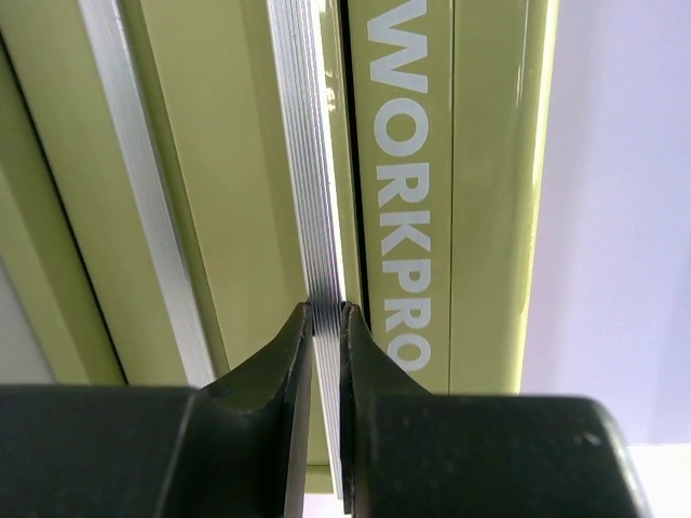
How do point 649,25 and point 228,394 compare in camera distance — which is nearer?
point 228,394

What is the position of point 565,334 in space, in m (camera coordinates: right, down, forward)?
(0.276, 0.086, 0.528)

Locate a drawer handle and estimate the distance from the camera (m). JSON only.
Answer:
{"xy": [313, 162], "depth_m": 0.126}

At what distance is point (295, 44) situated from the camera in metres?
0.11

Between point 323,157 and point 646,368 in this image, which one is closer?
point 323,157

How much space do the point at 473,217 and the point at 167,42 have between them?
0.365 feet

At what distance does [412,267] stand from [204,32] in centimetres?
10.0

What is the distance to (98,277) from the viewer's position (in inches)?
6.84

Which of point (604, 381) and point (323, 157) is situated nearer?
point (323, 157)

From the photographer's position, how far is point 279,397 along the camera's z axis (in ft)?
0.23

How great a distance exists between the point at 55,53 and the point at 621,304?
0.57 m

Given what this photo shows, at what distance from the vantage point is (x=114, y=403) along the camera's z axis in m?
0.03

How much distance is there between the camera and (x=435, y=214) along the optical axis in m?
0.14

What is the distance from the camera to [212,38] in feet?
0.42

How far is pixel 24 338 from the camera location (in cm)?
17.5

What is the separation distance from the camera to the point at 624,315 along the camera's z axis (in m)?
0.51

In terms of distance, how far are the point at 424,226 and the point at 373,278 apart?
0.03 meters

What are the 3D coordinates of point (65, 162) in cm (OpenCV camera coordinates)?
(-10.3, -3.8, 15.3)
